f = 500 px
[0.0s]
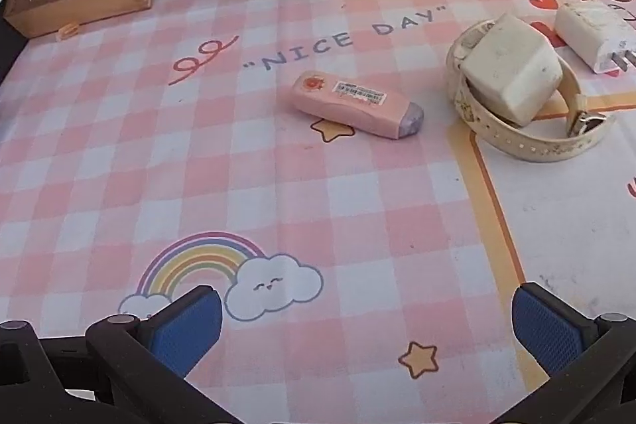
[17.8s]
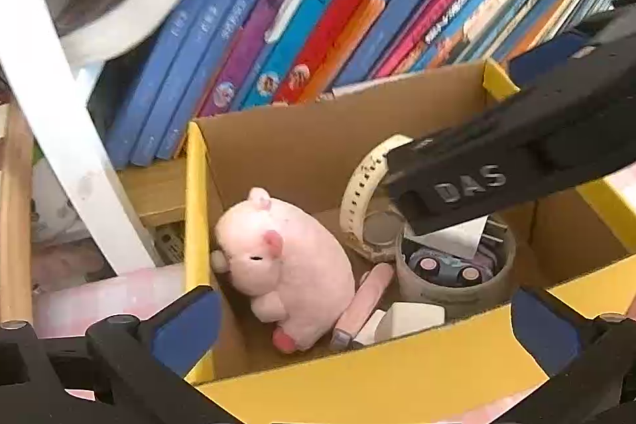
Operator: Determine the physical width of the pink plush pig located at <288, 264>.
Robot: 0.067 m
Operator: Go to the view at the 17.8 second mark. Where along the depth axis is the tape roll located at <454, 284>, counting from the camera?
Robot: 0.313 m
